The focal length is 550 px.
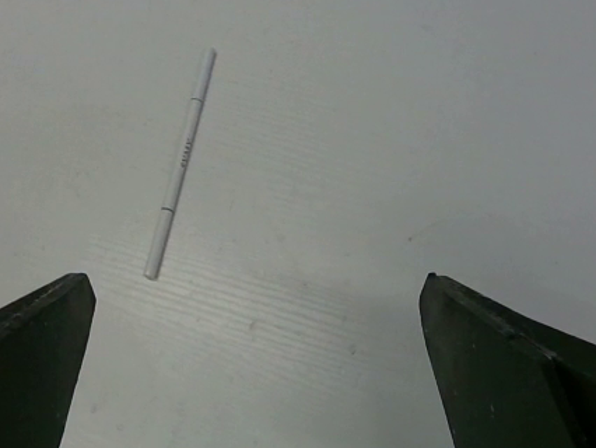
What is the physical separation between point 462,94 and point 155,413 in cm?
24.9

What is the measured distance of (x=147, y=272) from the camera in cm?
29.9

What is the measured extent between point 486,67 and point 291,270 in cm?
17.1

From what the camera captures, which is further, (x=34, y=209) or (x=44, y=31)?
(x=44, y=31)

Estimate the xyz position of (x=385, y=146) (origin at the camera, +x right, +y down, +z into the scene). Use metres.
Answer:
(0.050, -0.045, 0.323)

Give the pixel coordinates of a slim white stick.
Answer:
(181, 163)

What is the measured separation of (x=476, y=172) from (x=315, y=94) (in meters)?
0.104

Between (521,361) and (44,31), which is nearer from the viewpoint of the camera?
(521,361)

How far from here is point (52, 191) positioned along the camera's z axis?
32.1 cm

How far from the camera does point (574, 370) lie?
0.084 meters

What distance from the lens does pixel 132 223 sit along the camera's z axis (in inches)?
12.31

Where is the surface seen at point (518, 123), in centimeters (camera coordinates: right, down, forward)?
(12.6, -5.8, 32.5)

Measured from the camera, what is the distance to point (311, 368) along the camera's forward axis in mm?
284

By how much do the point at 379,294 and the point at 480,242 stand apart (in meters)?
0.061

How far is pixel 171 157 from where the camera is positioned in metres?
0.326

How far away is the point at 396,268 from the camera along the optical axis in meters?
0.300

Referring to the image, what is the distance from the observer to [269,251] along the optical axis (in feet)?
1.001

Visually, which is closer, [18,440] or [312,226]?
[18,440]
